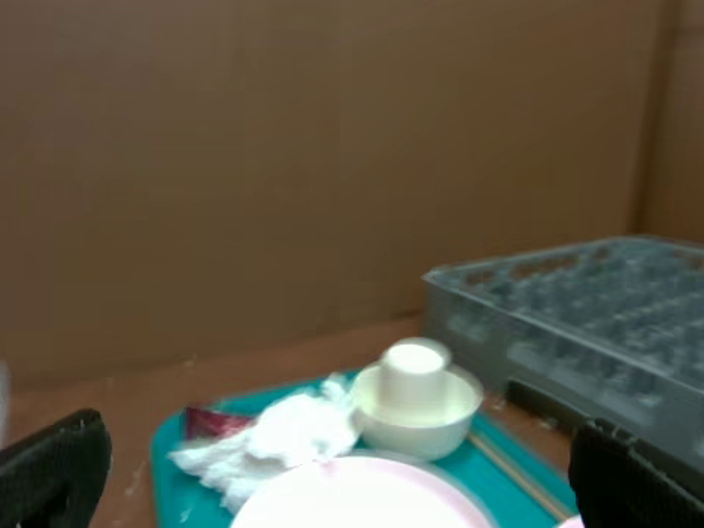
**Give me the depth of point <14, 109>.**
Close to 48cm.

**Give me the depth of point <133, 231>.**
Close to 56cm.

**Give me the depth of point <458, 97>.**
Close to 73cm.

**Give me the depth of point <221, 85>.**
Close to 57cm.

**Give me the depth of point <132, 35>.**
Close to 51cm.

**Give me the depth of point <222, 507>.**
Close to 38cm.

**Q: distance between point <14, 109> and point <668, 45>?**
The distance is about 107cm.

